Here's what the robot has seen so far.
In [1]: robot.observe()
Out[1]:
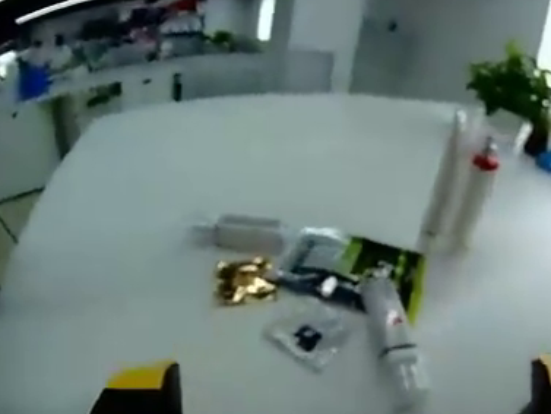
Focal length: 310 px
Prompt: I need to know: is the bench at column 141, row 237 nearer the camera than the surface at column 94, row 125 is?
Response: yes

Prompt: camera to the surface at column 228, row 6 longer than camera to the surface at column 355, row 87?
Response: yes

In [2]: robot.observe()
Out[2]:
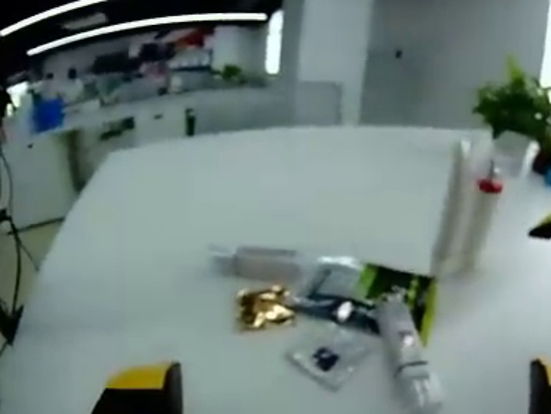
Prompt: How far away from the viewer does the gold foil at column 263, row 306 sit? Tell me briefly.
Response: Approximately 33.0 cm.

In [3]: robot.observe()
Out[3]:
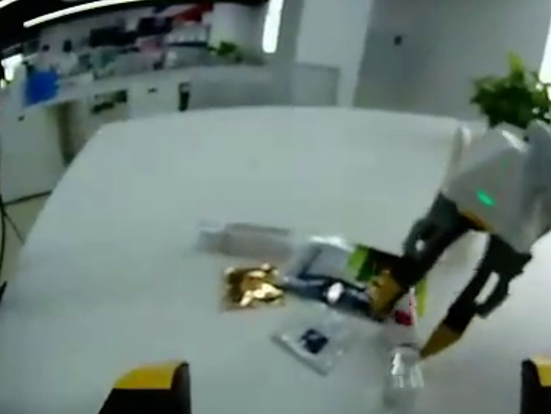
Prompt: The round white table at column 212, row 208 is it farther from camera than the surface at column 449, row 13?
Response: no

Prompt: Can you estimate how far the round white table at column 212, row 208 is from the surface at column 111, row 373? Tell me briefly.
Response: 28.9 cm or so.

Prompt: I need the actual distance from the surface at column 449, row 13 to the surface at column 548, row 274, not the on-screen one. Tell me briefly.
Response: 293.2 cm

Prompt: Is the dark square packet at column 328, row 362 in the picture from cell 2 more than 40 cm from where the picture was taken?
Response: no

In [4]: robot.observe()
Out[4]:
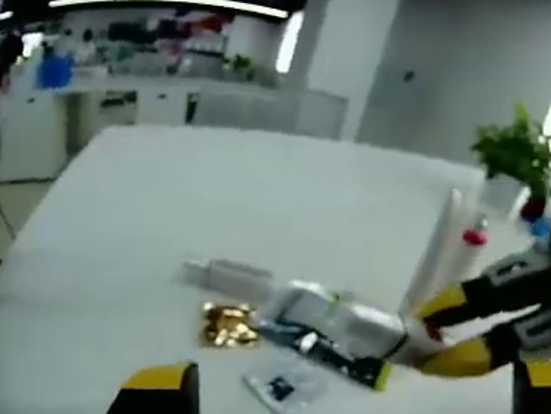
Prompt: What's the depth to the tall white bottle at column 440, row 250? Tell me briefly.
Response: The depth is 30.4 cm.

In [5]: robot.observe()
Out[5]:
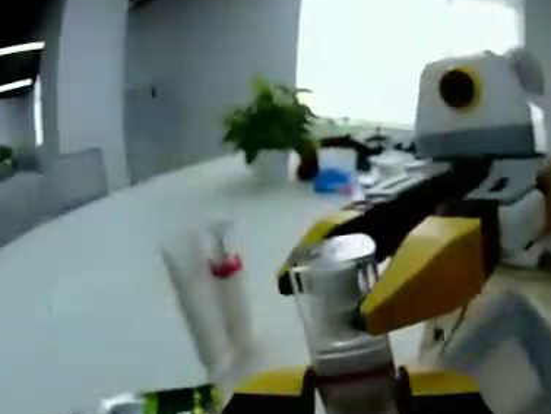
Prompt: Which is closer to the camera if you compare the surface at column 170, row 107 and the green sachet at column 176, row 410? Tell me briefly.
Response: The green sachet at column 176, row 410 is closer to the camera.

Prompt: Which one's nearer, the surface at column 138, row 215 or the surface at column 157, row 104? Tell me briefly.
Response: I'd say the surface at column 138, row 215.

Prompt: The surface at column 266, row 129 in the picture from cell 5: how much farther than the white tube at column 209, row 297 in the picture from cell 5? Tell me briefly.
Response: Around 68.9 cm deeper.

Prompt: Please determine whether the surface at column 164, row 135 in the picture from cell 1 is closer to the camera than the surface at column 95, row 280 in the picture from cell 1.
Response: no

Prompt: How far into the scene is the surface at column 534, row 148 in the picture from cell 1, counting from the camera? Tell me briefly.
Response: Looks like 80.2 cm.

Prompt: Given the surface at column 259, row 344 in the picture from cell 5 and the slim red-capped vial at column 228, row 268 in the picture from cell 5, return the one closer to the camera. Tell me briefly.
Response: The slim red-capped vial at column 228, row 268 in the picture from cell 5 sits closer.

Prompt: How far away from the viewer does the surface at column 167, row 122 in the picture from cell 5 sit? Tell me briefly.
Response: It's 303.2 cm away.

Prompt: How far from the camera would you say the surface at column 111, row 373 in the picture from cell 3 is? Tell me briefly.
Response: The surface at column 111, row 373 in the picture from cell 3 sits about 21.9 cm away.

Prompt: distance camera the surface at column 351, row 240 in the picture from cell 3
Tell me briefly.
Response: I'd say 40.2 cm.

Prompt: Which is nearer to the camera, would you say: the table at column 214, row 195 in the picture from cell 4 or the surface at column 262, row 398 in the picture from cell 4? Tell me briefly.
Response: The surface at column 262, row 398 in the picture from cell 4 is nearer.

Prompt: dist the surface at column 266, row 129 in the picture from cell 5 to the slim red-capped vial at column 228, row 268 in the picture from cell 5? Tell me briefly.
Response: I'd say 74.4 cm.

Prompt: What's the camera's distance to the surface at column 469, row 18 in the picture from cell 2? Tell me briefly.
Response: Around 201.4 cm.

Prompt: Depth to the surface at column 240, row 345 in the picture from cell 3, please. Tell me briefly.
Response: Approximately 25.6 cm.

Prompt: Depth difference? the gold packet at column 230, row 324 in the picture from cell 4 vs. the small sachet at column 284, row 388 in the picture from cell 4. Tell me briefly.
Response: Looks like 6.8 cm.

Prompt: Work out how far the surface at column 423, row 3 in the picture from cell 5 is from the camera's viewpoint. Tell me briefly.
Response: Approximately 175.9 cm.

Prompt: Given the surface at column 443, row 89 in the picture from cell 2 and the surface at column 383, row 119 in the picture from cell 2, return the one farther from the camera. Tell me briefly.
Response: The surface at column 383, row 119 in the picture from cell 2 is more distant.

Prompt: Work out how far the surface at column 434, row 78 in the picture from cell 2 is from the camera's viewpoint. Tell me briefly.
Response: Its depth is about 256.5 cm.

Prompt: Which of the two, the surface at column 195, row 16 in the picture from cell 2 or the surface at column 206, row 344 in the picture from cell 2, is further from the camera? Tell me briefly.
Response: The surface at column 195, row 16 in the picture from cell 2, I'd say.

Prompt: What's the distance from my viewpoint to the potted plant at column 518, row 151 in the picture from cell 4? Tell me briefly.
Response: Maybe 80.5 cm.

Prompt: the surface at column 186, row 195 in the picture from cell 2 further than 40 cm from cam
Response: yes

